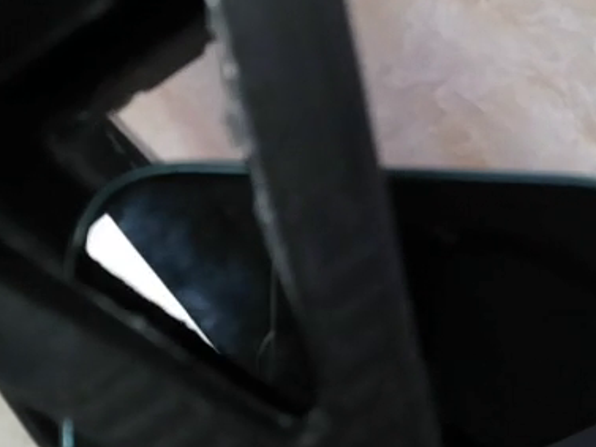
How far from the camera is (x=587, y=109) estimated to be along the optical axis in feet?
0.962

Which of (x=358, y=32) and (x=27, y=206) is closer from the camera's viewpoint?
(x=27, y=206)

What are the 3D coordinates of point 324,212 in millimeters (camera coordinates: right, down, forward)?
(2, -1, 66)

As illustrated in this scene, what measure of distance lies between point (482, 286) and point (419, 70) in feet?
0.714

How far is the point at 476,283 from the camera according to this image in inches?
3.56

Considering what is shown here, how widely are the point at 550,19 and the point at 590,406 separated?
265 mm

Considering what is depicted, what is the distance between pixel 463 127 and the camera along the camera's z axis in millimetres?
282

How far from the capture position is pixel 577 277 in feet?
0.292

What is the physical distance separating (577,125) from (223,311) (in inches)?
8.91

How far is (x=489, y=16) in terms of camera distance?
319mm

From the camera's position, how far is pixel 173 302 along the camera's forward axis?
9.7cm

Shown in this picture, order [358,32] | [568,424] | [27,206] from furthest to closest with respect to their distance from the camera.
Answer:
[358,32], [27,206], [568,424]

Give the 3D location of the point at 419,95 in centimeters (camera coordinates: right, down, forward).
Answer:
(4.4, -4.7, 28.9)

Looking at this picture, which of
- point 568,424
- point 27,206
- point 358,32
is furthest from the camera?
point 358,32

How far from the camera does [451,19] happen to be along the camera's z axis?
31.5cm

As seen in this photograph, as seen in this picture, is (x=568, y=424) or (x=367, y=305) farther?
(x=568, y=424)

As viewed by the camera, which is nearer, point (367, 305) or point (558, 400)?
point (367, 305)

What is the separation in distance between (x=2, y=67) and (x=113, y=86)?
0.047 meters

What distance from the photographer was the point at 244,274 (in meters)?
0.096

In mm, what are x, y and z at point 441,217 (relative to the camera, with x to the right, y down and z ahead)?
(16, -1, 90)

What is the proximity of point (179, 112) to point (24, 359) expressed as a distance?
0.213 m

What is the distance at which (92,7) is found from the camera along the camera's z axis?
0.066 m
